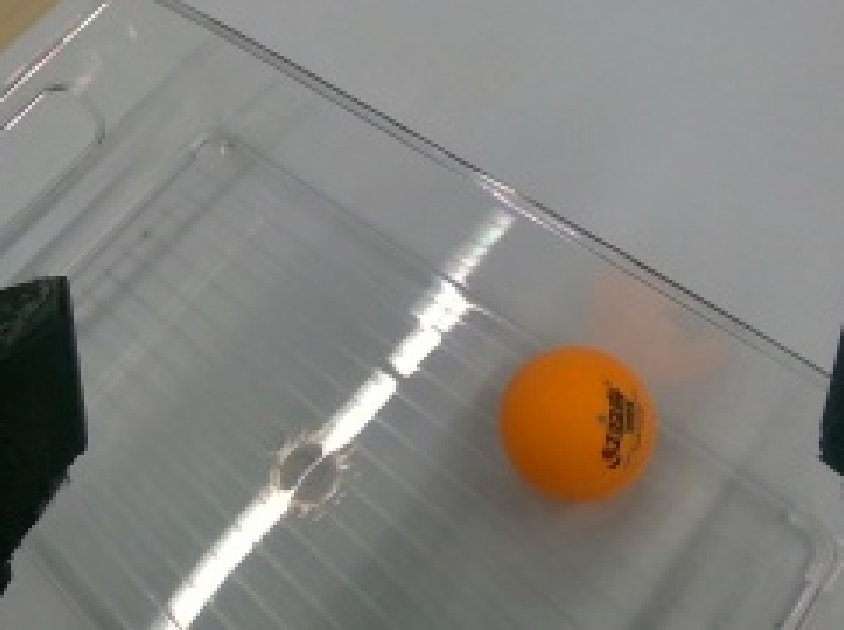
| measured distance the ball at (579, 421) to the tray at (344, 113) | 6 inches |
